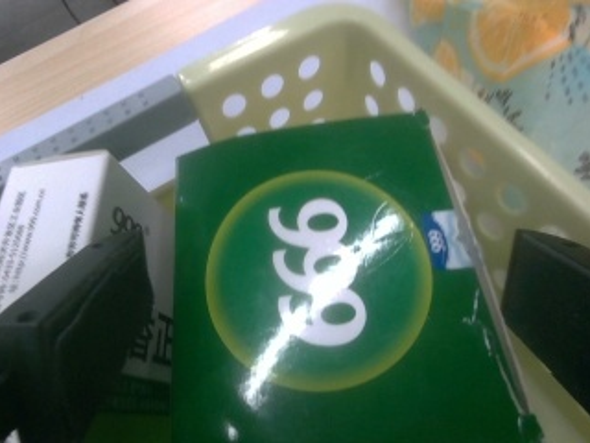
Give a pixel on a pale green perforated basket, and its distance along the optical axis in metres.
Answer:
(336, 43), 0.137 metres

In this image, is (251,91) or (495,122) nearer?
(495,122)

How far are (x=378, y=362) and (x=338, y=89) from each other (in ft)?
0.340

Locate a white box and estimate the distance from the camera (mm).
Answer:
(50, 229), 92 mm

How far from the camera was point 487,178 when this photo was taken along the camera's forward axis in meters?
0.116

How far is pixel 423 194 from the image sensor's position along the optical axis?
0.104 meters

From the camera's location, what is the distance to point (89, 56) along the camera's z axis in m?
0.285

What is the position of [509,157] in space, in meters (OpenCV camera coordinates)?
(0.056, -0.017, 0.105)

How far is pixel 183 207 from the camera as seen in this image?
0.361 ft

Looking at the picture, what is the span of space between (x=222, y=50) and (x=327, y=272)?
0.268ft

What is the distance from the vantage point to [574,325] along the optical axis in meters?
0.072

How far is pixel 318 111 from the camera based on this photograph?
15.8cm

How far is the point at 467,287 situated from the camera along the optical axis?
93 millimetres

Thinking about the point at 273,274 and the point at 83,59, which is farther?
the point at 83,59

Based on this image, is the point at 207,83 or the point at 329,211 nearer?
the point at 329,211

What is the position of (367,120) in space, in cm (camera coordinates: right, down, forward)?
(2.1, -2.9, 11.5)

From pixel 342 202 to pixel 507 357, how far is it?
5.1 centimetres

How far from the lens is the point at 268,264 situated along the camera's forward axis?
0.323 feet

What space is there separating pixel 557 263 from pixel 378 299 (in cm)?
3.6
